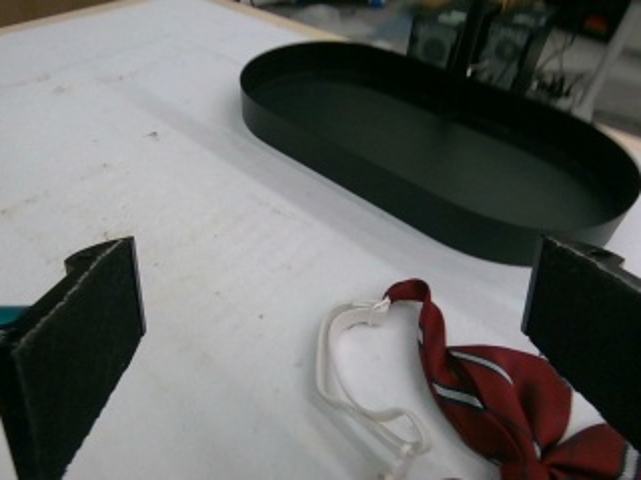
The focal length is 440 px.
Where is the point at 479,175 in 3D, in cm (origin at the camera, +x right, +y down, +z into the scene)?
(11.2, -4.6, 31.9)

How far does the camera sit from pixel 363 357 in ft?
0.672

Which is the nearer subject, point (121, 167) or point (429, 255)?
point (429, 255)

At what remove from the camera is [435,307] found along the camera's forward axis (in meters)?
0.215

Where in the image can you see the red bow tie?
[503, 399]

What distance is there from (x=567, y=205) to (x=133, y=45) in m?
0.446

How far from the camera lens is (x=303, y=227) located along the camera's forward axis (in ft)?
0.875

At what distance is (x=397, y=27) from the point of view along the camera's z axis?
8.071ft

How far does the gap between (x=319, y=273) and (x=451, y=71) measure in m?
0.224

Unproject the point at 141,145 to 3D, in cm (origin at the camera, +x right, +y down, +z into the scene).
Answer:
(-13.6, -7.2, 32.1)

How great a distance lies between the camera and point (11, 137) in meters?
0.318

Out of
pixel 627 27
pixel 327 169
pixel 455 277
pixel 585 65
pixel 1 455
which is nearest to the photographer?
pixel 1 455

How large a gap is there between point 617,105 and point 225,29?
1968 mm

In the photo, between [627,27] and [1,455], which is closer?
[1,455]

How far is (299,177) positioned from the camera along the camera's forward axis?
30.2 centimetres

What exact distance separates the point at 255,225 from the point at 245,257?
0.027m

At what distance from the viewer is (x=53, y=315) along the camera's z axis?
0.200 feet

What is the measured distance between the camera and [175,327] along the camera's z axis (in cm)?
20.8
